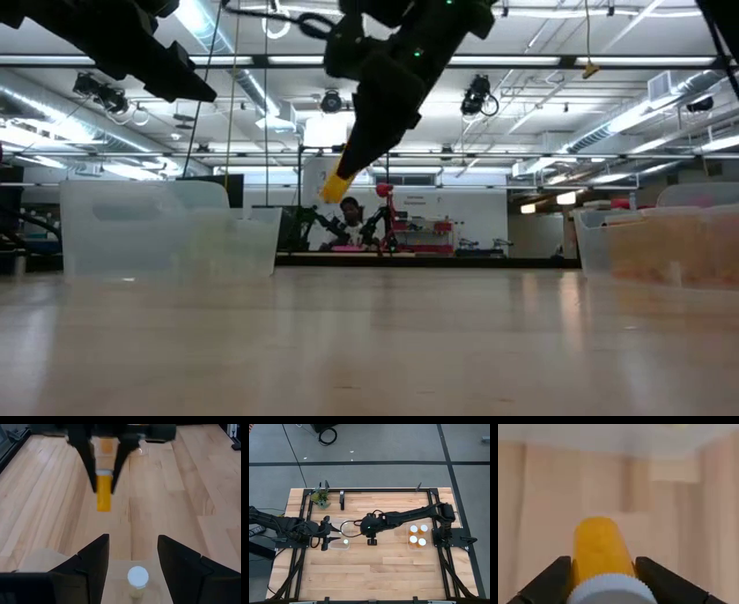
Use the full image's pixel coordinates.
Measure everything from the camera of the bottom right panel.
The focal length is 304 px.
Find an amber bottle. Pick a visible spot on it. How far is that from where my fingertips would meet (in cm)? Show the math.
Where the fingertips would meet: pixel (607, 568), depth ≈ 10.9 cm
Amber bottle: pixel (606, 591), depth ≈ 7.6 cm
Forward = object depth - fingertip depth = 7.6 - 10.9 = -3.3 cm
Right of the fingertips ≈ -0.3 cm
Down from the fingertips ≈ 0.0 cm
Distance = √(forward² + right² + down²) = √((-3.3)² + (-0.3)² + 0.0²) = 3.3 cm
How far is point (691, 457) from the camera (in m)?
0.239
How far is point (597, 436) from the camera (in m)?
0.197
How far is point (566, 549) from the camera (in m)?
0.213
